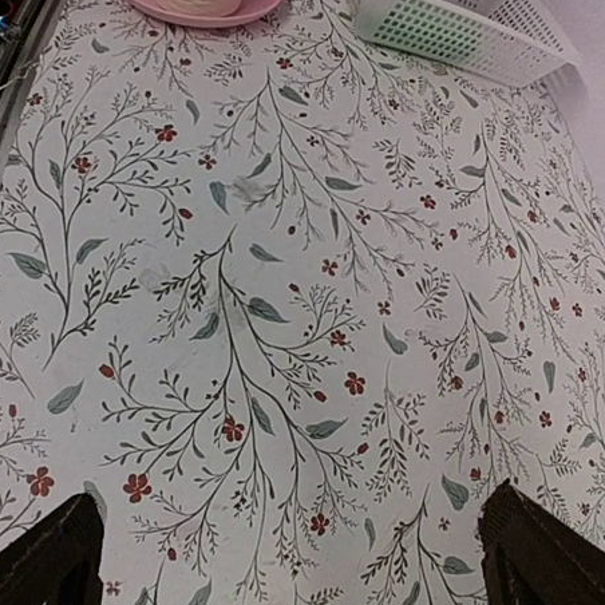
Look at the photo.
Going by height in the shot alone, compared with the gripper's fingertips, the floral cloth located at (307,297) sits higher.
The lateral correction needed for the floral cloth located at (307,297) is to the right.
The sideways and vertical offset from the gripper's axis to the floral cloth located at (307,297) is 2 centimeters to the right and 7 centimeters down.
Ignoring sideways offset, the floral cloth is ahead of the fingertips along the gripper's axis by 24 centimeters.
